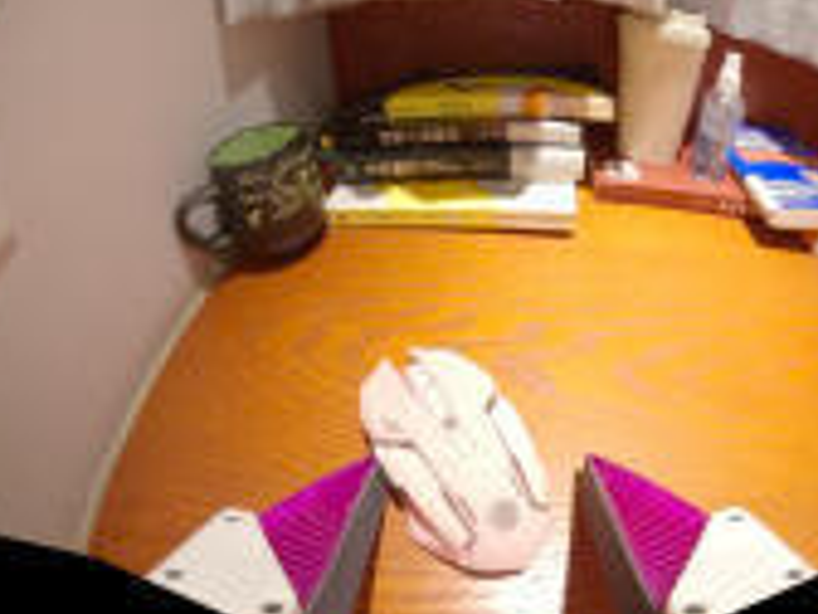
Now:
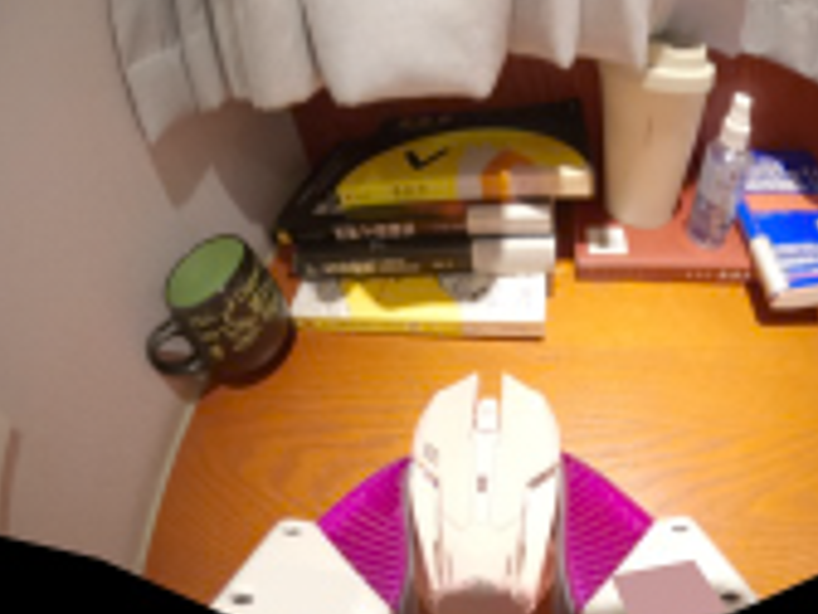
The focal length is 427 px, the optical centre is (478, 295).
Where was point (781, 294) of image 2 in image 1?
[776, 213]
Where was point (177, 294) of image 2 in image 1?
[225, 158]
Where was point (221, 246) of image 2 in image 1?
[270, 131]
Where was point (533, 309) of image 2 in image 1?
[564, 205]
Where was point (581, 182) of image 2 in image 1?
[606, 108]
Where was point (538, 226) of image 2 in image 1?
[569, 138]
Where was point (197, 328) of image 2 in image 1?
[241, 190]
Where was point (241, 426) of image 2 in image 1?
[261, 306]
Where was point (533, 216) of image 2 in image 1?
[565, 129]
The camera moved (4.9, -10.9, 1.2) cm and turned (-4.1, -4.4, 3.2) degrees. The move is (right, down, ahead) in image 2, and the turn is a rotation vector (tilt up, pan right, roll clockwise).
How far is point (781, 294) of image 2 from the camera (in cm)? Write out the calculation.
In image 1: (776, 213)
Lens distortion: too large to triangulate
Estimated depth ≈ 26.5 cm
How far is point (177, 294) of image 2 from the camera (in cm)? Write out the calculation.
In image 1: (225, 158)
Lens distortion: too large to triangulate
Estimated depth ≈ 26.0 cm
